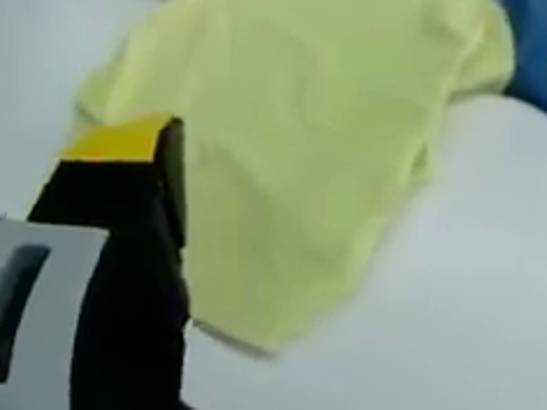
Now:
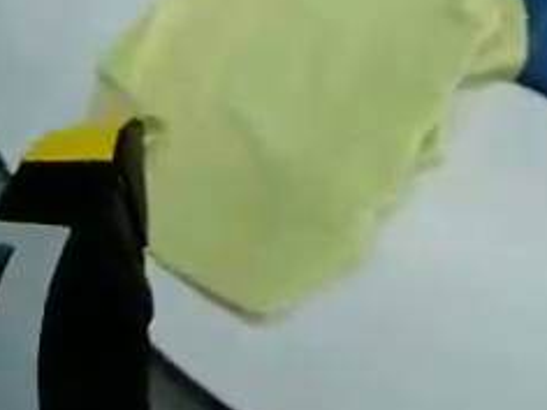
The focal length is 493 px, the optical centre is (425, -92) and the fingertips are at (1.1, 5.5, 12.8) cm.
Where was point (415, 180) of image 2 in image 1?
[408, 203]
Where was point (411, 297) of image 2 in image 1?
[414, 321]
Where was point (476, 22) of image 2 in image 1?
[458, 36]
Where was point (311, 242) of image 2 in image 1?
[308, 273]
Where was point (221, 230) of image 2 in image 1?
[218, 268]
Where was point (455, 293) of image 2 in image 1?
[458, 313]
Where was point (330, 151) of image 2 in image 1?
[319, 178]
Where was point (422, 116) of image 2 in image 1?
[411, 136]
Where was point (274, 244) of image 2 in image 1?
[271, 278]
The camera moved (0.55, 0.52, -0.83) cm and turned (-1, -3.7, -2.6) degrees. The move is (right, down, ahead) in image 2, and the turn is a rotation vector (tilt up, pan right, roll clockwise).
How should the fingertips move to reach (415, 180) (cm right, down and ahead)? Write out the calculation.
Match in image 1: (408, 203)
Lens distortion: too large to triangulate
Depth by eye ≈ 27.3 cm
Right of the camera ≈ -0.6 cm
Down from the camera ≈ 16.9 cm
Offset = (right, down, depth) − fingertips = (-0.6, 16.9, 27.3) − (1.1, 5.5, 12.8) = (-1.7, 11.4, 14.5) cm
Between the fingers? no
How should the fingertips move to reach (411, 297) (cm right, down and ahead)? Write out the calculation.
Match in image 1: (414, 321)
Lens distortion: too large to triangulate
Depth by eye ≈ 20.2 cm
Right of the camera ≈ -0.7 cm
Down from the camera ≈ 20.8 cm
Offset = (right, down, depth) − fingertips = (-0.7, 20.8, 20.2) − (1.1, 5.5, 12.8) = (-1.8, 15.3, 7.4) cm
Between the fingers? no
